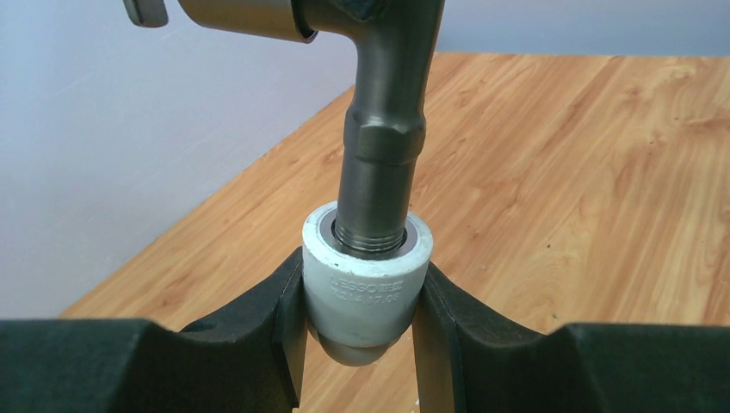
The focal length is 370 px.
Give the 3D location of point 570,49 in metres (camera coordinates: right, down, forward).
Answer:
(0.366, -0.296, 0.677)

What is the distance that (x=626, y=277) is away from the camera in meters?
0.316

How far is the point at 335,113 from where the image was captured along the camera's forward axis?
719mm

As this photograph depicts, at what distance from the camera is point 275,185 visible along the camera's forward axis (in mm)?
596

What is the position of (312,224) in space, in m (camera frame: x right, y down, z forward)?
(-0.016, 0.004, 0.104)

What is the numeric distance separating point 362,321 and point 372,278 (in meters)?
0.015

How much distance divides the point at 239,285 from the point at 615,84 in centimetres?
57.2

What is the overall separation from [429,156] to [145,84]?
0.416 metres

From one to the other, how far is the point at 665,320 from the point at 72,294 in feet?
2.318

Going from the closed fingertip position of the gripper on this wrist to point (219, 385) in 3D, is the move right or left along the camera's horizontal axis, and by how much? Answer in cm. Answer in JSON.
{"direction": "left", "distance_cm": 2.2}

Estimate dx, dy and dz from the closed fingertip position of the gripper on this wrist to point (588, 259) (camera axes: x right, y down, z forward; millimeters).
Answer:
(200, 27, 189)

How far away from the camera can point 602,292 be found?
0.312 m

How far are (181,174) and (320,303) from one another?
1.893ft

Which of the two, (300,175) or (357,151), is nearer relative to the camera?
(357,151)

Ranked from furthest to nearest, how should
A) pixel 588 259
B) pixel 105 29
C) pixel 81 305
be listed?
1. pixel 81 305
2. pixel 105 29
3. pixel 588 259

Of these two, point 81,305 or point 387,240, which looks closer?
point 387,240

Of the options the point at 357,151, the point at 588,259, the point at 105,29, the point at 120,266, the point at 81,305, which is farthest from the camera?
the point at 120,266

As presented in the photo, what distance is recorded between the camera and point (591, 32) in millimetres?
636

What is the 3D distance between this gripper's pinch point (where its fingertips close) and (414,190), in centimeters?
34.1

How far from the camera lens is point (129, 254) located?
0.571 metres

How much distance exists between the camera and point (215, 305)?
0.445 metres

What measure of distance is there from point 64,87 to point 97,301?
0.290 m

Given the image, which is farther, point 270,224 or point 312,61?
point 312,61

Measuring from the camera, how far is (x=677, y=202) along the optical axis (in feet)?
1.152

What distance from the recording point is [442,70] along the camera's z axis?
0.709 metres

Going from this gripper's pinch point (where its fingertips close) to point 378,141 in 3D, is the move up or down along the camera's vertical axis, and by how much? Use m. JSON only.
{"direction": "up", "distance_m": 0.034}

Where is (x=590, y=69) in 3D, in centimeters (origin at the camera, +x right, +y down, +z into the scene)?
(33.4, -21.5, 55.9)
